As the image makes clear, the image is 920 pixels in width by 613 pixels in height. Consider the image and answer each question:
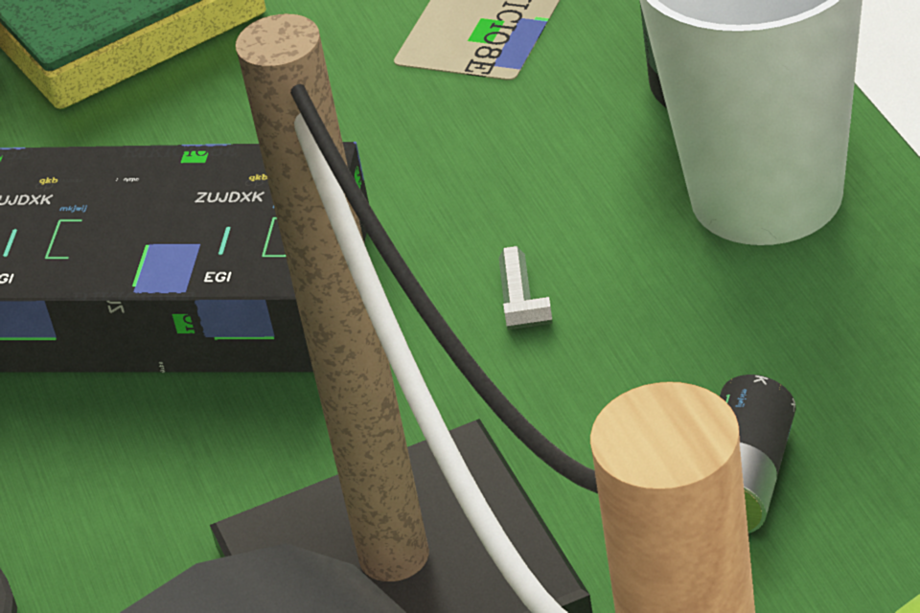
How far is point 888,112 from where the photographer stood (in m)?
2.01

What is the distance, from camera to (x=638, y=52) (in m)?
1.07

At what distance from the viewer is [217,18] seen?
1.11 m

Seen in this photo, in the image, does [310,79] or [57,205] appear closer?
[310,79]

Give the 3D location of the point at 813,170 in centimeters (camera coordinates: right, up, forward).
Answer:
(12.7, 4.9, 95.1)

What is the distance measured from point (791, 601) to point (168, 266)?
25.9cm

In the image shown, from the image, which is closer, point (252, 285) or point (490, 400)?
point (490, 400)

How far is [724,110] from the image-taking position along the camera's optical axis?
36.41 inches

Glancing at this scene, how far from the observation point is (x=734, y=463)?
488 millimetres

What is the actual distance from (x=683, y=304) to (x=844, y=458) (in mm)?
97

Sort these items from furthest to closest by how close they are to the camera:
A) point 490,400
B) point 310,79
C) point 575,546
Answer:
point 575,546, point 310,79, point 490,400

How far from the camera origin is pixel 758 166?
943mm

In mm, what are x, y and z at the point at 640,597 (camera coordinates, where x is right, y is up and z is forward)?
(34, -56, 506)

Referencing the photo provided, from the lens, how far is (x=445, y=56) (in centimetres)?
108.4

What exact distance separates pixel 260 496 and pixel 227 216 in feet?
0.37

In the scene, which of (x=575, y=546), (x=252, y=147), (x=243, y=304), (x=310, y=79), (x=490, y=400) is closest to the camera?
(x=490, y=400)

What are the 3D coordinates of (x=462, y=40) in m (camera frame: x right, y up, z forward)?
(0.001, 0.109, 1.090)

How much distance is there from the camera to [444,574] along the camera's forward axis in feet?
2.81

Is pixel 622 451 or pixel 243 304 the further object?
pixel 243 304

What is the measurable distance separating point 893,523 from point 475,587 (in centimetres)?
13.9

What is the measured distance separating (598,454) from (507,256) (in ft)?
1.60

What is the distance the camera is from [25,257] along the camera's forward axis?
0.97m

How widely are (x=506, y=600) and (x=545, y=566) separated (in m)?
0.02
